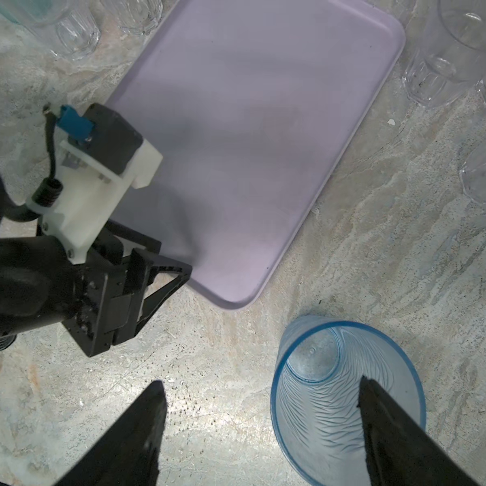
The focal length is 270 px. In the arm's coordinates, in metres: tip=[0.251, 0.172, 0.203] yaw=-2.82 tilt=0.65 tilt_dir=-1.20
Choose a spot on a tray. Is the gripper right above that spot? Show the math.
Tray: at (248, 88)
Spot straight below the gripper: (265, 327)
Offset right in the image ≈ -0.017 m
Offset up in the image ≈ 0.263 m
Image right, in the arm's axes = (cos(yaw), sin(yaw)) = (cos(-2.82), sin(-2.82)) = (-0.949, -0.316)
Image up, in the arm's axes = (-sin(yaw), cos(yaw)) = (0.316, -0.949)
Move = offset right * image right + offset up * image up = -0.017 * (-0.949, -0.316) + 0.263 * (0.316, -0.949) = (0.099, -0.244) m
New position = tip + move = (0.251, 0.172) + (0.099, -0.244) = (0.350, -0.072) m
Distance to move = sqrt(0.099^2 + (-0.244)^2) = 0.263 m
Lined up (within 0.02 m)? 0.263 >= 0.02, so no
